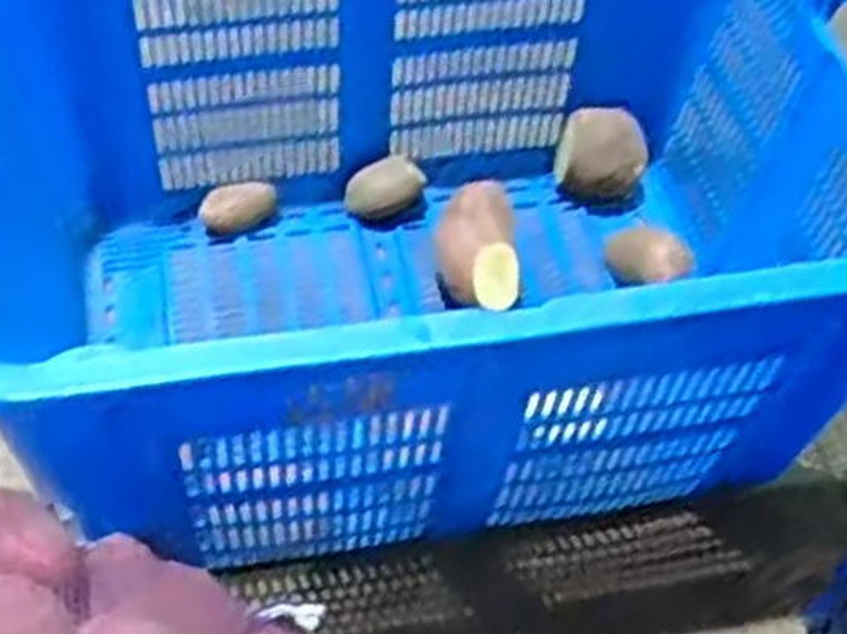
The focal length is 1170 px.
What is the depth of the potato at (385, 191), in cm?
115.5
